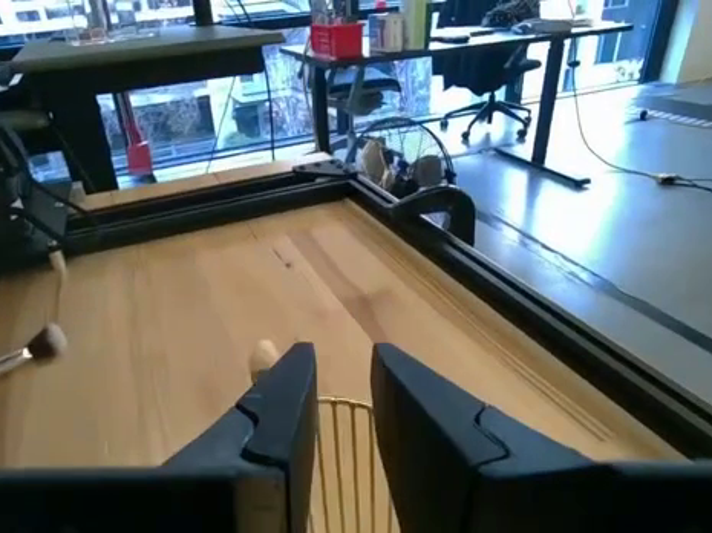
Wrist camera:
- How far across, left or right, is the dark-handled makeup brush @ (46, 345) from the jaws?
- Relative to the jaws, the side-to-side position of the dark-handled makeup brush @ (46, 345) is 19.3 cm to the left.
